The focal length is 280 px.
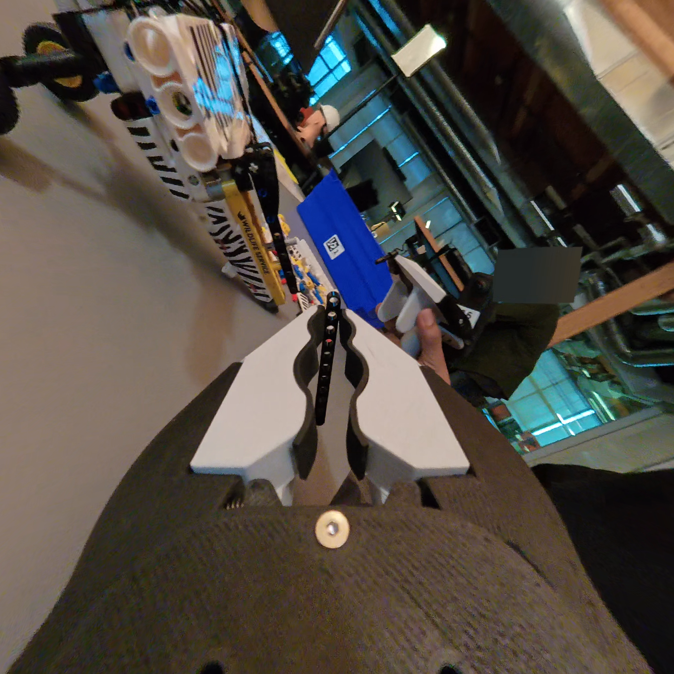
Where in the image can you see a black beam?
(325,359)

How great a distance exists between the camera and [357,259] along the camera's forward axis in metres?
0.510

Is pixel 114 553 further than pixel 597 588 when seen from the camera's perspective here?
No

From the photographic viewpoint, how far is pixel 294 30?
1.296ft

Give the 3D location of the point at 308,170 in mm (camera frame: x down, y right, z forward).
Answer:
(-1456, -250, 2467)

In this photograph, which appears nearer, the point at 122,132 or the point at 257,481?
the point at 257,481

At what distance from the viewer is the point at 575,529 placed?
0.742ft

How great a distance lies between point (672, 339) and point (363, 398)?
4.172m

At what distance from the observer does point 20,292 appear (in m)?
0.094

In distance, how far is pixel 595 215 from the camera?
11.383 ft

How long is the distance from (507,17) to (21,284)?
378.5 centimetres

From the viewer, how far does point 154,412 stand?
0.367ft

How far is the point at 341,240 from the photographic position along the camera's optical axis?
530 millimetres

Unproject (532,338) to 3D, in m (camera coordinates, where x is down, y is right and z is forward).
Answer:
(0.008, 1.229, 1.775)

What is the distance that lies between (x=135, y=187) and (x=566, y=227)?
16.798 ft

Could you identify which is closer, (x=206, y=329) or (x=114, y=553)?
(x=114, y=553)

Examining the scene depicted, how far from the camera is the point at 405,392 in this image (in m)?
0.084

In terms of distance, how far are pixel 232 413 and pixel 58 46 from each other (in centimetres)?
20.8
